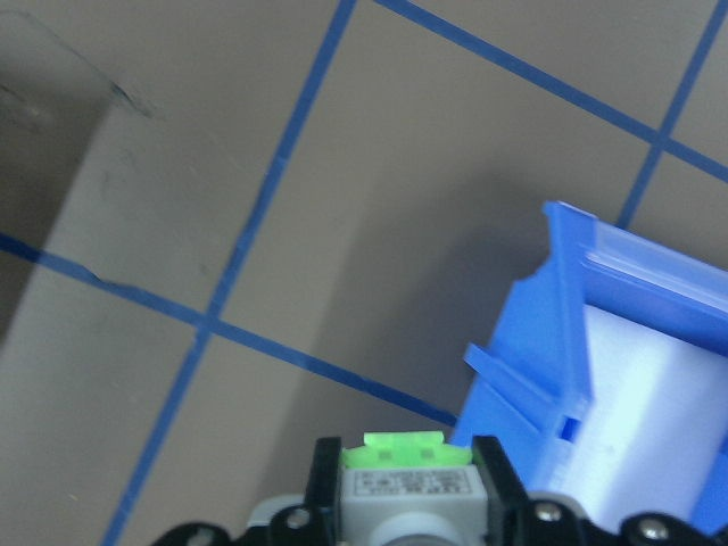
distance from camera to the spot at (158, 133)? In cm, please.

In camera coordinates, the spot at (158, 133) has a depth of 33.1 centimetres.

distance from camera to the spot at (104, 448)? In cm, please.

In camera coordinates, the spot at (104, 448) has a depth of 34.7 centimetres.

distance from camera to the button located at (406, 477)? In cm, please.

In camera coordinates, the button located at (406, 477) has a depth of 13.3 centimetres.

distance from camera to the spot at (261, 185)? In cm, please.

In camera coordinates, the spot at (261, 185) has a depth of 34.1 centimetres.

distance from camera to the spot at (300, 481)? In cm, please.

In camera coordinates, the spot at (300, 481) has a depth of 36.5 centimetres.

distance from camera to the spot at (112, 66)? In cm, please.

In camera coordinates, the spot at (112, 66) has a depth of 32.3 centimetres.

